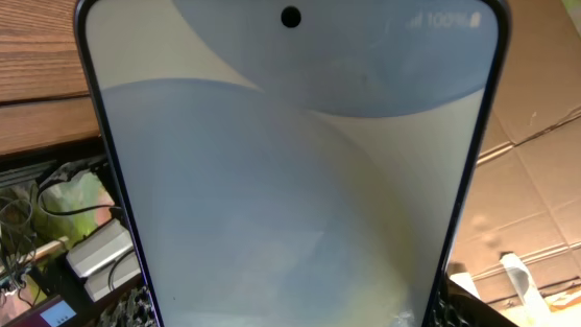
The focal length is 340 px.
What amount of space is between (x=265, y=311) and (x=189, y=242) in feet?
0.091

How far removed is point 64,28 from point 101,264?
514 mm

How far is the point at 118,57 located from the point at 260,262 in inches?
2.05

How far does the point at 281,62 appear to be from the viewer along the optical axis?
61 millimetres

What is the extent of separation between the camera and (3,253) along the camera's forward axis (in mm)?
1272

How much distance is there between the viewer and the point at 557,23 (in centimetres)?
75.2

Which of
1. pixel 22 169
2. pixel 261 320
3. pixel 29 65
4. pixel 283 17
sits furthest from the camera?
pixel 22 169

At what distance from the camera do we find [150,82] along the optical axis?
0.211 feet

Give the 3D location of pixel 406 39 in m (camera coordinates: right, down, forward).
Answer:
(0.020, -0.021, 0.058)

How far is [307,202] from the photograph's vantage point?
7.2 centimetres

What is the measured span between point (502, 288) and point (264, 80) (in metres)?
1.110

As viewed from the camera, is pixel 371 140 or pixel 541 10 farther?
pixel 541 10

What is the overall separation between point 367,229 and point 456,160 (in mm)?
24

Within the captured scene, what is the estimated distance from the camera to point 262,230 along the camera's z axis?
2.99 inches

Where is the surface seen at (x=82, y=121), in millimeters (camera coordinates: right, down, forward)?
(-253, -51, 419)

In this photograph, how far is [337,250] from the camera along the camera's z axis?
78mm

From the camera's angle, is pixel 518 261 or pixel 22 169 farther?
pixel 518 261

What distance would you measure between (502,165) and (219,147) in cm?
96.3

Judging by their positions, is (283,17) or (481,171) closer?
(283,17)

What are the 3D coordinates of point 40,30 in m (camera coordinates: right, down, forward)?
(-0.173, -0.092, 0.239)

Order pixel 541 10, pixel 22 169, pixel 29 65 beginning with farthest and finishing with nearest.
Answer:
pixel 541 10 > pixel 22 169 > pixel 29 65

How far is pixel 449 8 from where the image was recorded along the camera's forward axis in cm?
5.6

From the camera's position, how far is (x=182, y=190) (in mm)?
73
